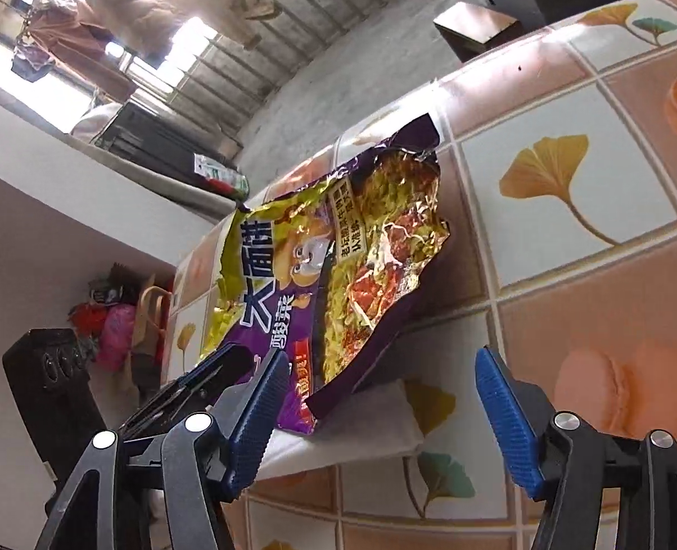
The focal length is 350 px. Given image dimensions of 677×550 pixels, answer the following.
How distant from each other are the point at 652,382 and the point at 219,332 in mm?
280

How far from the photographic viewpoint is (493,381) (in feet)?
0.308

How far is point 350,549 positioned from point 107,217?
1336 millimetres

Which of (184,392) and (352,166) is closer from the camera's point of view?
(184,392)

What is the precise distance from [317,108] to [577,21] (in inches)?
59.07

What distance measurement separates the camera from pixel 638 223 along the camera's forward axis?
0.098 metres

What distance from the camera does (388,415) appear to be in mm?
147

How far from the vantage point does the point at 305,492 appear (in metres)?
0.176

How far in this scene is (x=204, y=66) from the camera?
1838mm

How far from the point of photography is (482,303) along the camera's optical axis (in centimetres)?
14.3

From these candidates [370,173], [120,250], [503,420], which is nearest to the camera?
[503,420]

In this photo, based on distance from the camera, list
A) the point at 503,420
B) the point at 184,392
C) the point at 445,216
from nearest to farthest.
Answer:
1. the point at 503,420
2. the point at 184,392
3. the point at 445,216

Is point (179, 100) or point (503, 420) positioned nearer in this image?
point (503, 420)

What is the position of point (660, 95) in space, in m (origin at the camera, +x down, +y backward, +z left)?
(-0.090, -0.095, -0.153)

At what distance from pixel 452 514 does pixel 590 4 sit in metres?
0.947

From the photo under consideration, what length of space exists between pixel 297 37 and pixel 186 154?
3.286 ft

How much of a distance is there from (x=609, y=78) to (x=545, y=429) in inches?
7.04

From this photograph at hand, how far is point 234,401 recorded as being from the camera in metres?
0.090

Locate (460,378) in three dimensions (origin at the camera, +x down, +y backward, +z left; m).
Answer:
(0.045, -0.139, -0.052)

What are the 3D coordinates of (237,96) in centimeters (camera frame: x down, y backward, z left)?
(-120.3, -207.1, 72.8)

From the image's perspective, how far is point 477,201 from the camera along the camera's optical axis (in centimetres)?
16.2

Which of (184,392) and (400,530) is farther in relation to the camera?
(184,392)

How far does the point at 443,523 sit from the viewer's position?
0.381 ft
